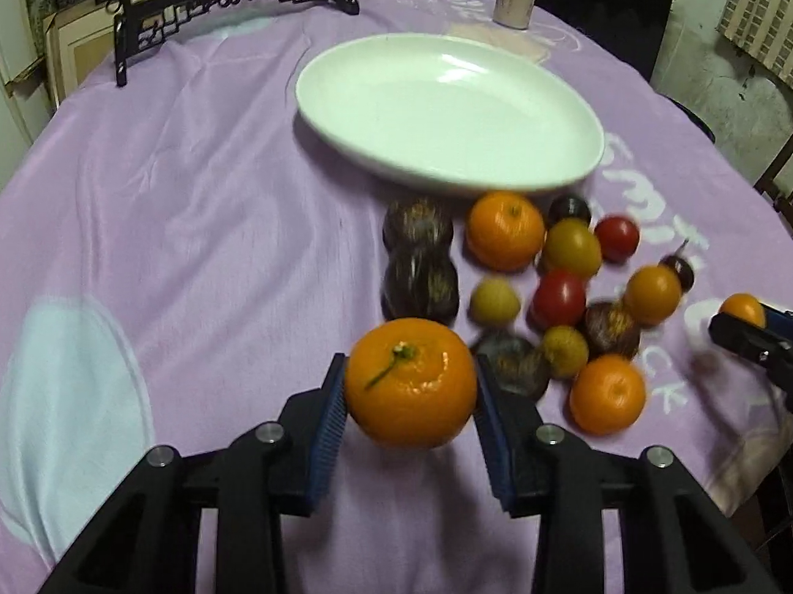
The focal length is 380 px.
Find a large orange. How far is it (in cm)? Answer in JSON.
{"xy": [409, 379], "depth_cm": 9.6}
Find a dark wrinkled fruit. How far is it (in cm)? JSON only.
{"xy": [420, 277], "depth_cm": 16.9}
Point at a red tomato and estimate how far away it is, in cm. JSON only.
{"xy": [617, 233], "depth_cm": 21.2}
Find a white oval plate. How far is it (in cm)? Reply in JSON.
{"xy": [444, 114], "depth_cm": 30.1}
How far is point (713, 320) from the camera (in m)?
0.152
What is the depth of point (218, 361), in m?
0.158
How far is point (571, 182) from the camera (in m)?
0.221
